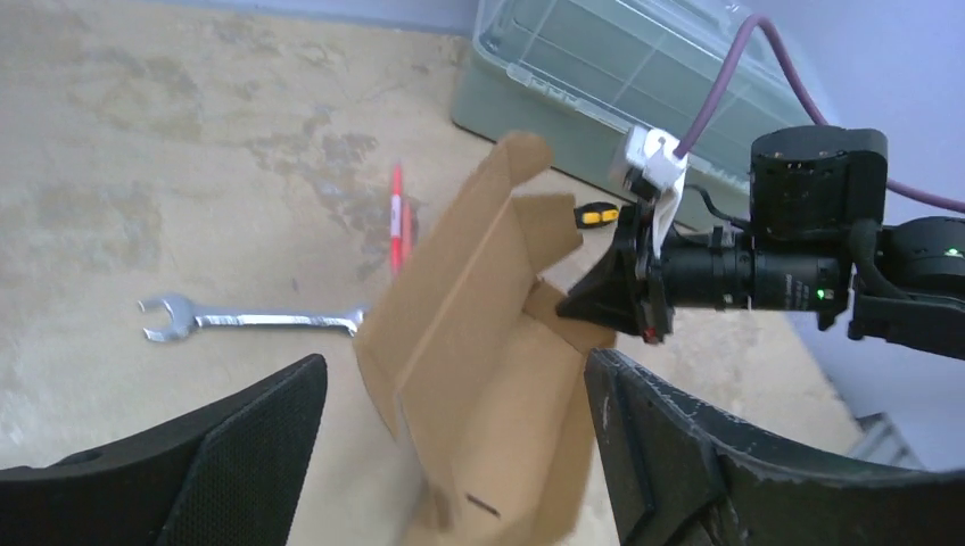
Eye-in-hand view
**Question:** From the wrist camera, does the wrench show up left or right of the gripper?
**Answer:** left

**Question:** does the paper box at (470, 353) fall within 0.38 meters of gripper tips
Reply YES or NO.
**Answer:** YES

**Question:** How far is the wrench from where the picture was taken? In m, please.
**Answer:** 0.348 meters

